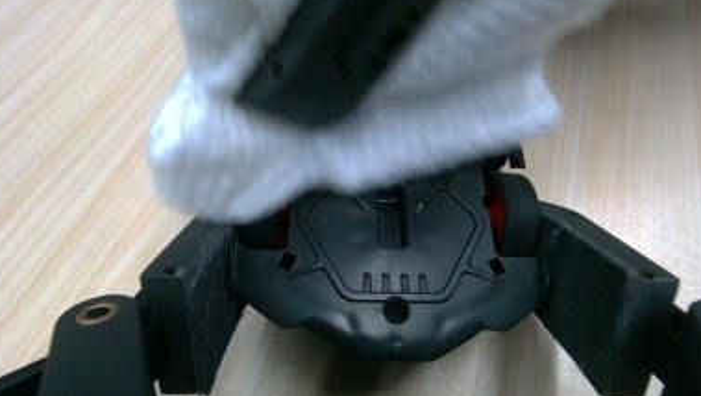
### How much distance separates the camera from the wipe seen at (346, 134)?
a: 32 centimetres b: 16 centimetres c: 63 centimetres d: 8 centimetres
d

### depth of the dark grey toy car seen at (393, 272)
a: 8 centimetres b: 12 centimetres c: 32 centimetres d: 20 centimetres
a

### Would you say point (274, 69) lies more than 20 centimetres from where the camera is?
a: No b: Yes
a

